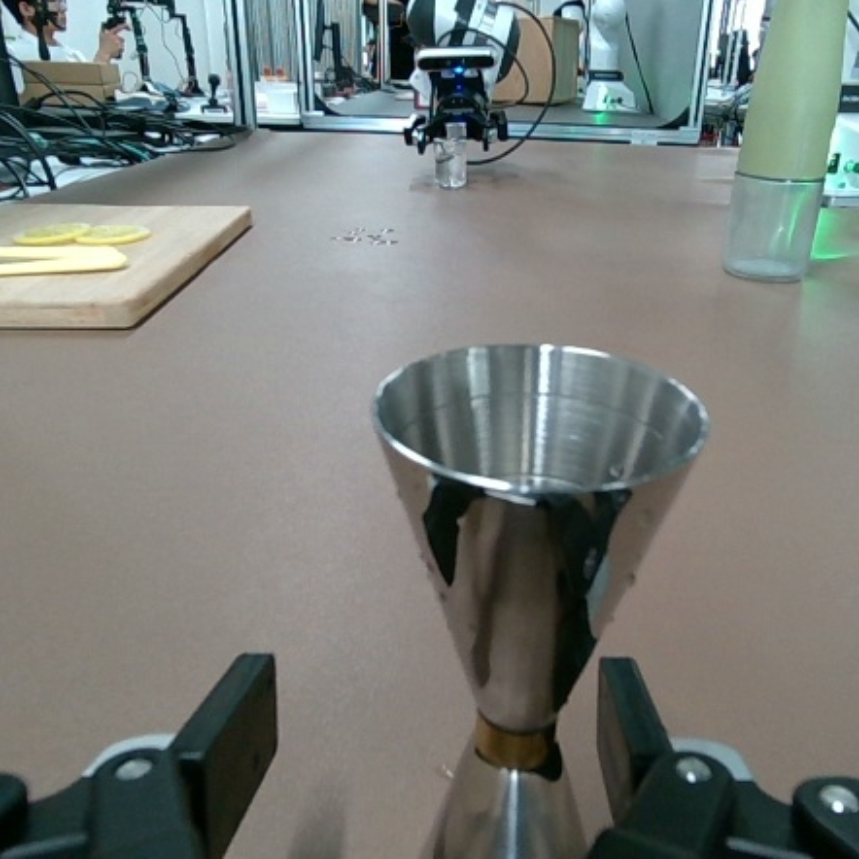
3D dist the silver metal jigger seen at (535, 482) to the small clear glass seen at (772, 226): 22 in
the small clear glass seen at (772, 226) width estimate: 3 in
